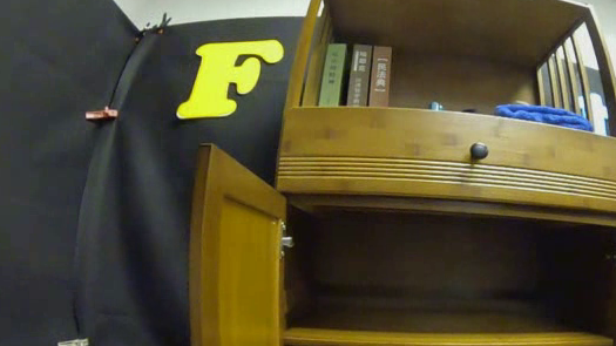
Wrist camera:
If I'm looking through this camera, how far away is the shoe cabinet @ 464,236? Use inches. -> 31.6 inches
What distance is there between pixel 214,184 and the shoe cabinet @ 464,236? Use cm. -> 69.6 centimetres
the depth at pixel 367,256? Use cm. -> 83.8 centimetres
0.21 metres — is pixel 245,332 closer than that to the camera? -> no
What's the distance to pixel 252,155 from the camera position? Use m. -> 1.008 metres
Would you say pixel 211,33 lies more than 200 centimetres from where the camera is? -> no
